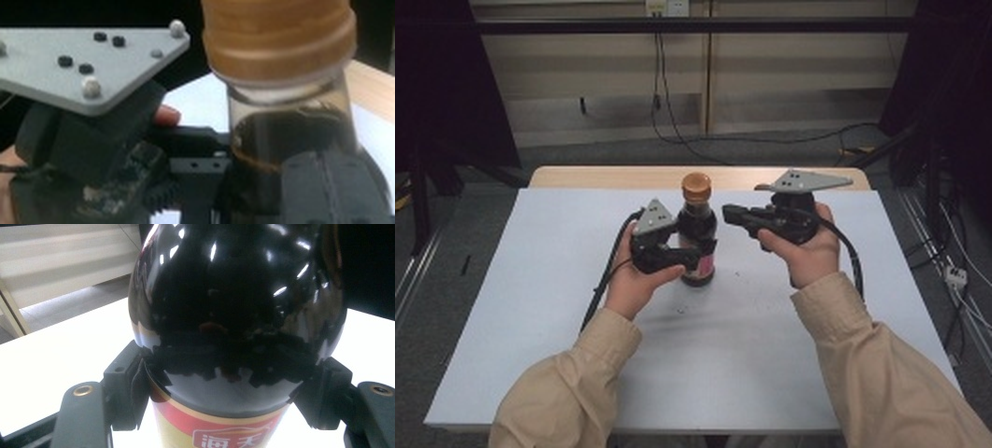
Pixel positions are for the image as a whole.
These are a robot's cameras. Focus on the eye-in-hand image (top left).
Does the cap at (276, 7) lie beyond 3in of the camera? Yes.
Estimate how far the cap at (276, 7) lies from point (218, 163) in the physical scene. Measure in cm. 11.3cm.
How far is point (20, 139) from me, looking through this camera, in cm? 17.3cm.
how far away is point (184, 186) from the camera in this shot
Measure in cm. 20.6cm.
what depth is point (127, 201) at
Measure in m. 0.179m.
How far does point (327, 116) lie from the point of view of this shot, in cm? 10.6cm.
